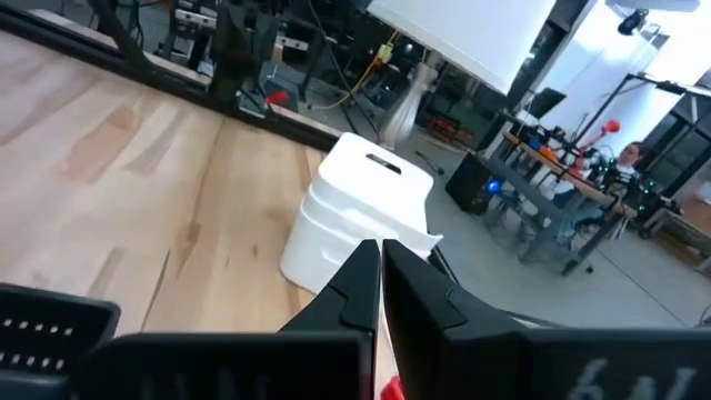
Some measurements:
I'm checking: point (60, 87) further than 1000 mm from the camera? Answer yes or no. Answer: No
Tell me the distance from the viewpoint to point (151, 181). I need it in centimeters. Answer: About 48.5 cm from the camera.
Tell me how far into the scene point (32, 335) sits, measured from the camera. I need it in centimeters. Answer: About 19.7 cm from the camera.
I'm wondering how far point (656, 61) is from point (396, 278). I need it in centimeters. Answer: The distance is about 500.4 cm.
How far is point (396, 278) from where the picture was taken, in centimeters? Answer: Maybe 8.3 cm.
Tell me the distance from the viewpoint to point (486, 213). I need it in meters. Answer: Maybe 3.712 m.
